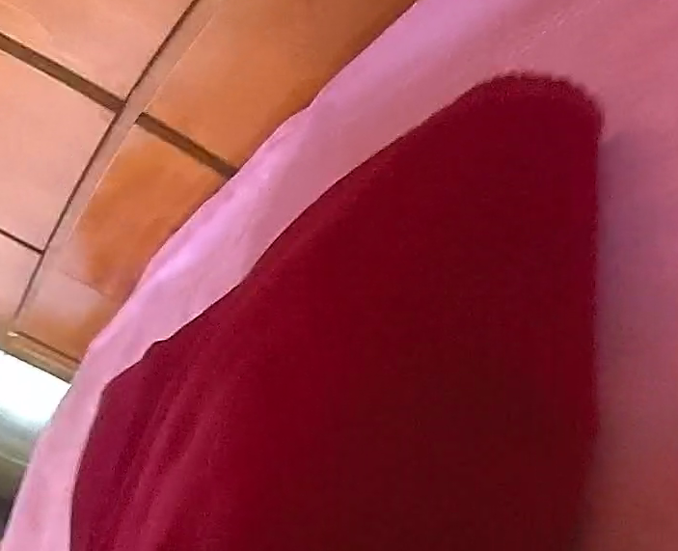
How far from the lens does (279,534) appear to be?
0.322 ft

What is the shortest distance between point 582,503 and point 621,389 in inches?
0.97

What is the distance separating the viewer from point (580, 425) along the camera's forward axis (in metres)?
0.10

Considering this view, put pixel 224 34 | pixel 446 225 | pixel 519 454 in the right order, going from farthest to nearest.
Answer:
1. pixel 224 34
2. pixel 446 225
3. pixel 519 454

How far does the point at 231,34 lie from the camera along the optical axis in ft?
1.32

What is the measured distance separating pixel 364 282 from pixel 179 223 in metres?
0.50

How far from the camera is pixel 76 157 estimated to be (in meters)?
0.55

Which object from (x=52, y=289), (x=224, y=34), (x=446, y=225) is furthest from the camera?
(x=52, y=289)

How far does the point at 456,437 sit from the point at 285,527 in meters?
0.04

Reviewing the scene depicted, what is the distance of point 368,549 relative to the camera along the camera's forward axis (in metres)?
0.09

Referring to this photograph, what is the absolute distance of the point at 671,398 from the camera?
0.325ft

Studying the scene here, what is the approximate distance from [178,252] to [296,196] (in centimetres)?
19.7

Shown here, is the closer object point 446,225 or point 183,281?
point 446,225

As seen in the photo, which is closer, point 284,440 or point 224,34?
point 284,440

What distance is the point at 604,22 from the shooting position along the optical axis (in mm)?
194

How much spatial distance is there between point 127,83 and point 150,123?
0.148 ft

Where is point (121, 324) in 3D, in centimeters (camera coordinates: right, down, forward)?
(-21.0, 4.0, 54.9)

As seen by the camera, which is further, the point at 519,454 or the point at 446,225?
the point at 446,225

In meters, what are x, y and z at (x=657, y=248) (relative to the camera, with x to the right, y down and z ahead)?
(0.071, -0.010, 0.122)

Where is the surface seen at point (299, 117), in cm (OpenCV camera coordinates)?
(-2.6, -10.9, 39.6)

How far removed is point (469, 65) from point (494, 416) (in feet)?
0.65

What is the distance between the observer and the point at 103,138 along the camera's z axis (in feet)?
1.71

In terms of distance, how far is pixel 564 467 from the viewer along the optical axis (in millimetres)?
100
